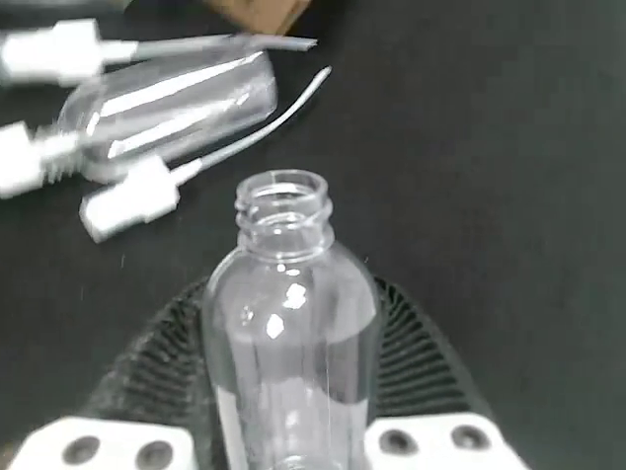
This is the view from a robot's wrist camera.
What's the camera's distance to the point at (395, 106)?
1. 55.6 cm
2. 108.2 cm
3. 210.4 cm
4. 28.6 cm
4. 28.6 cm
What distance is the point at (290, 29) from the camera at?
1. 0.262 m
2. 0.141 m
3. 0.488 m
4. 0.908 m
1. 0.262 m
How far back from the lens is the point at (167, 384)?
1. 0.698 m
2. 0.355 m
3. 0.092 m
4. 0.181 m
3. 0.092 m
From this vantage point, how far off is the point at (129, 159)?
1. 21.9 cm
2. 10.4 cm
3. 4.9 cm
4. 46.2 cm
1. 21.9 cm
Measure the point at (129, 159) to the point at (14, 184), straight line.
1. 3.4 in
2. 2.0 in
2. 2.0 in
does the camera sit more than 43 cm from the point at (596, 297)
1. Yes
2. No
2. No
